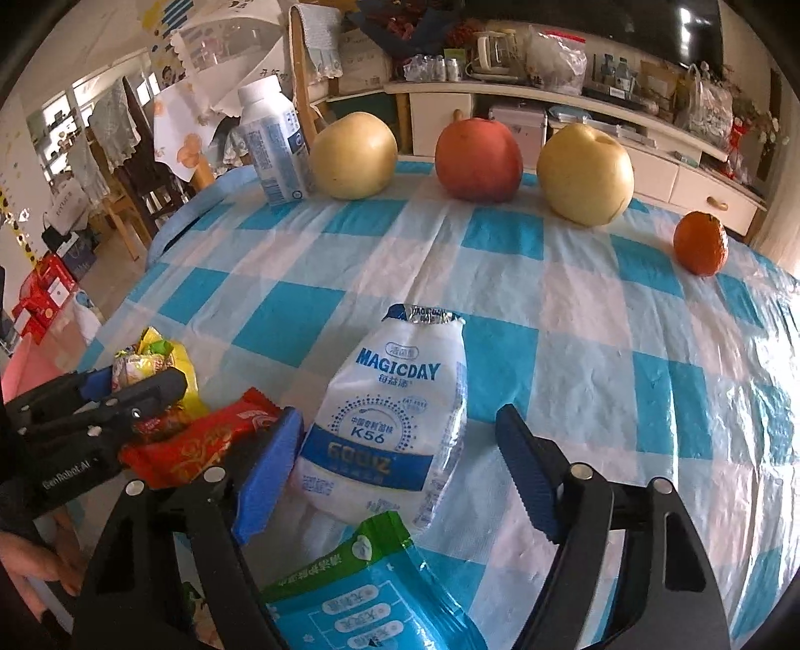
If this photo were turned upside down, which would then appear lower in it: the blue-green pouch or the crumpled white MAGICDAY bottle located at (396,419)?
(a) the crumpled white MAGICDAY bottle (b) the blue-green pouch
(a) the crumpled white MAGICDAY bottle
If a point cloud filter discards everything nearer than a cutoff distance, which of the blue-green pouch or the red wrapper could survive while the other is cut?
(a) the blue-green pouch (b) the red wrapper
(b) the red wrapper
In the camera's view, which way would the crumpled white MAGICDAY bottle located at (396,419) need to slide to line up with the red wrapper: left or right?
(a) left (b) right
(a) left
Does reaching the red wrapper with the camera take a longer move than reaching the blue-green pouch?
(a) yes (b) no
(a) yes
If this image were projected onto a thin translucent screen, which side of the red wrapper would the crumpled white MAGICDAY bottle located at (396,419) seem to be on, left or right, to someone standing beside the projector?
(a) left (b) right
(b) right
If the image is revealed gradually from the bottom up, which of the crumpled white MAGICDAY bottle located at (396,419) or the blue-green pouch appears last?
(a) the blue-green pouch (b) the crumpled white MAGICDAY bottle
(b) the crumpled white MAGICDAY bottle
